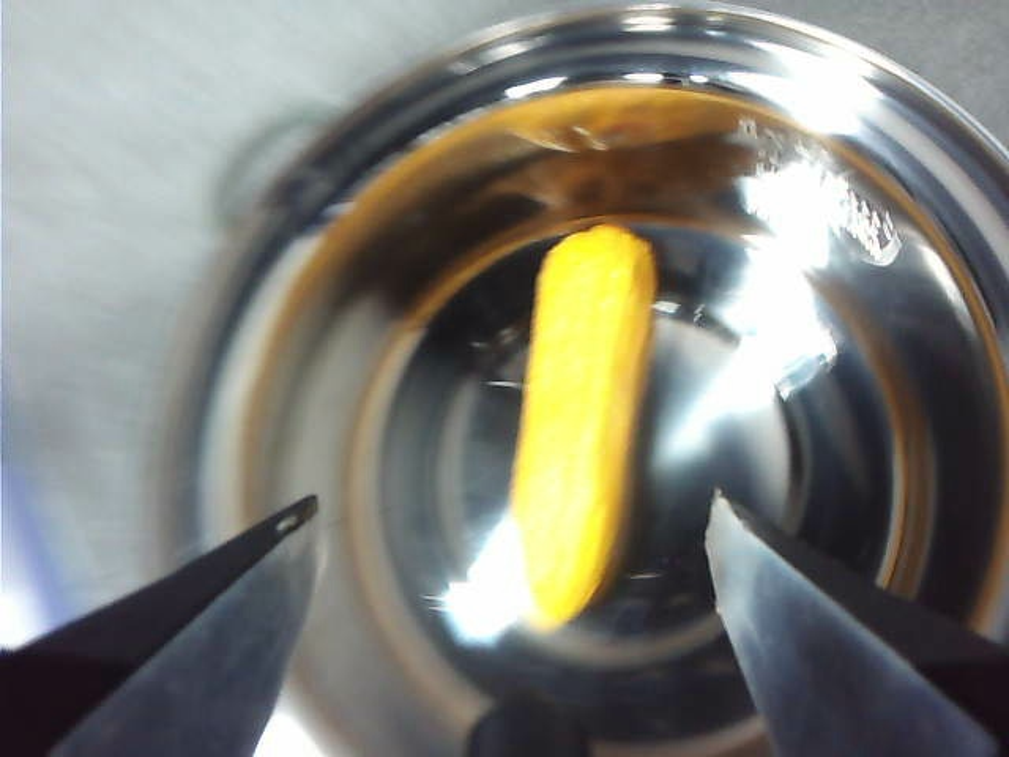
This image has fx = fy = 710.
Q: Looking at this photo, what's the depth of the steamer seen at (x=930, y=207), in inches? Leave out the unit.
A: 7
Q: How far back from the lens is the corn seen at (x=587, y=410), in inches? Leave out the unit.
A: 9
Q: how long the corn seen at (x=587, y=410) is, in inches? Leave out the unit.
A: 5
